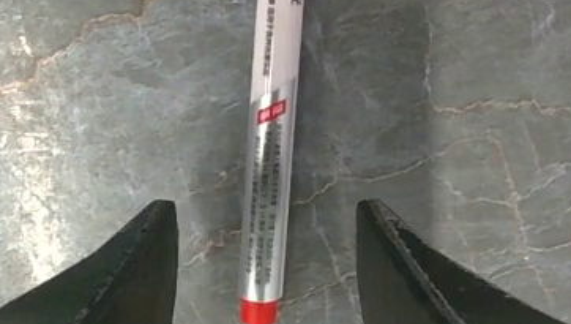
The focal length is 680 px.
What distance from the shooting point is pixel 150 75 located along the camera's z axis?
0.518ft

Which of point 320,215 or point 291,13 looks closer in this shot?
point 291,13

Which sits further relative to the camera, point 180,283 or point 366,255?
point 180,283

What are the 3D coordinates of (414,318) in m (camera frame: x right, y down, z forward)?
(0.017, 0.020, 0.091)

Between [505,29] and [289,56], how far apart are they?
0.166 feet

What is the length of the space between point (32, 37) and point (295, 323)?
0.09 metres

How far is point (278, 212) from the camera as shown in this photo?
0.530 feet

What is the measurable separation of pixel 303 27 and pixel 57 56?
0.06 m

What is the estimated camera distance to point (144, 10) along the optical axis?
154mm

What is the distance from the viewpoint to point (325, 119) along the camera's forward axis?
0.16m

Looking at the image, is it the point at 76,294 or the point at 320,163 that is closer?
the point at 76,294

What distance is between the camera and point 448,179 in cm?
16.4

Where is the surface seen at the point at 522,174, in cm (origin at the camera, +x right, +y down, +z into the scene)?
(5.7, 0.3, 16.4)

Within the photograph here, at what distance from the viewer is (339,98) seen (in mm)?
159

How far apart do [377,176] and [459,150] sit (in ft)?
0.07

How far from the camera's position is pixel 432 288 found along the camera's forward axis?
9.6 cm

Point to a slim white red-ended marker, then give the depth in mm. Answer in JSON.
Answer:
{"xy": [272, 125], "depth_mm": 153}

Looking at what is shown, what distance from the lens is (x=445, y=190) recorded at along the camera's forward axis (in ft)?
0.54
